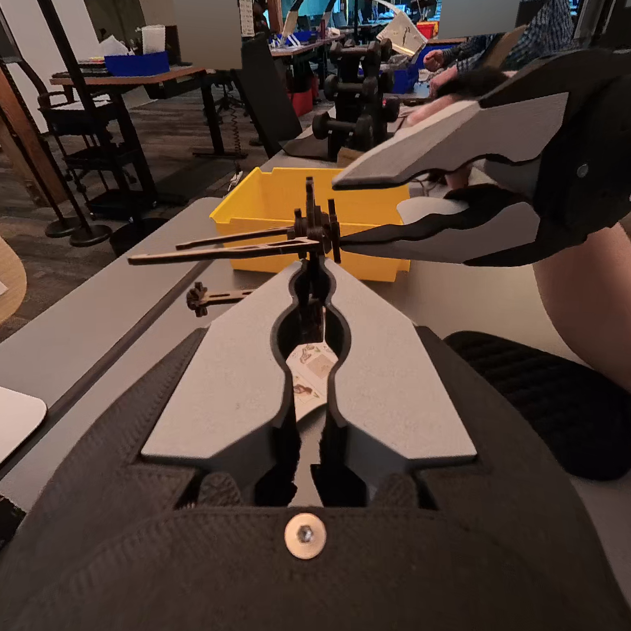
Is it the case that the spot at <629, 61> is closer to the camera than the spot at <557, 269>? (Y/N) Y
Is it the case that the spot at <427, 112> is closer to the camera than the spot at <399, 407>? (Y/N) N
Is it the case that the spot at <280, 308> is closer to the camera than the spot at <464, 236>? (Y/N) Y
